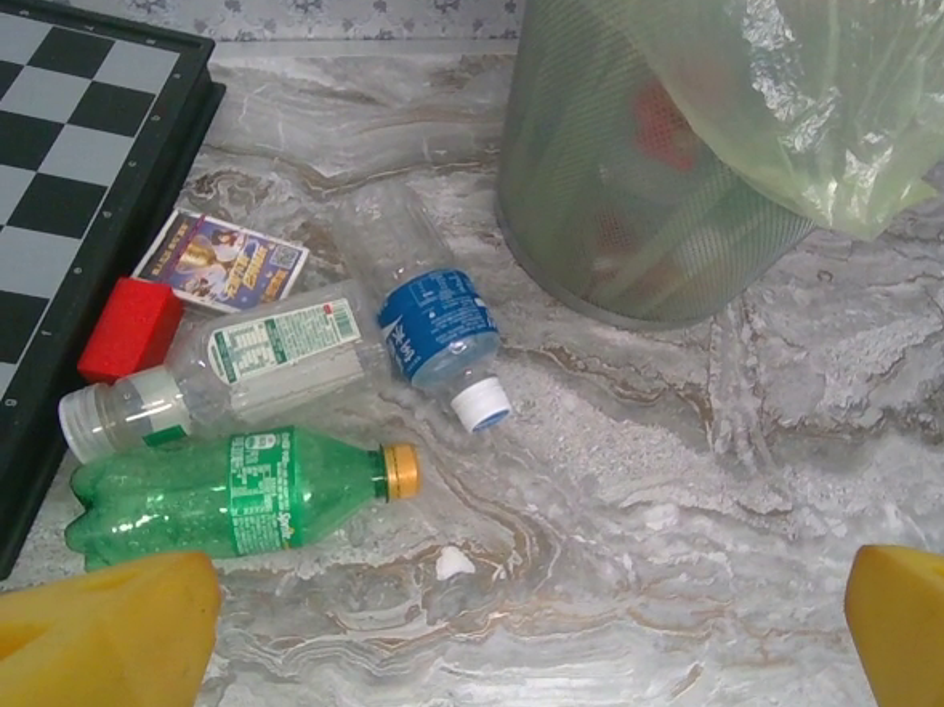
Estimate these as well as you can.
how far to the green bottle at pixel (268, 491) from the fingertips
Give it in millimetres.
Approx. 238 millimetres
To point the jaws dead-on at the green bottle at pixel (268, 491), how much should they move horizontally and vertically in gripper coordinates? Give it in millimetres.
Left by 122 millimetres, down by 116 millimetres
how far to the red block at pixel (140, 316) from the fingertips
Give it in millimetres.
Approx. 342 millimetres
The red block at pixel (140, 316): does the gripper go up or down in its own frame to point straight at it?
Down
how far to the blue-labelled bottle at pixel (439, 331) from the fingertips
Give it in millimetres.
Approx. 265 millimetres
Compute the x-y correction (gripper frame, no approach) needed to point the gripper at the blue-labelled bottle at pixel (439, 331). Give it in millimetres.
Left by 49 millimetres, down by 70 millimetres
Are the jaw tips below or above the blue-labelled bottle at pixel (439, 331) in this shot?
Below
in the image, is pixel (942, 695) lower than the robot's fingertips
Yes
